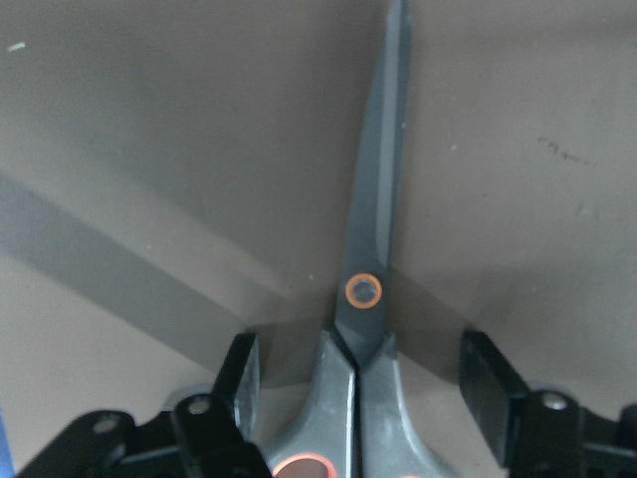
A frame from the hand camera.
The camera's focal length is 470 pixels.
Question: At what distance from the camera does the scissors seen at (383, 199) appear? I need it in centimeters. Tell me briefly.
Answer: Depth: 13.2 centimeters.

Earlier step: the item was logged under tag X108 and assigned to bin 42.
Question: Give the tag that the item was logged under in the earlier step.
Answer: The item was logged under tag X108.

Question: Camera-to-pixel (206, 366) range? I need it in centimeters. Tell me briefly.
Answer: Around 14.9 centimeters.

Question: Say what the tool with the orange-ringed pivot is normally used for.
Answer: It is normally used for cutting things such as paper or tape.

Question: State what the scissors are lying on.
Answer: The scissors are lying on a plain greyish-brown surface.

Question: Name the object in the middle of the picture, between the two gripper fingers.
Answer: A pair of scissors

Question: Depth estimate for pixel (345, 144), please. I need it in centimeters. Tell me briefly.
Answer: About 13.3 centimeters from the camera.

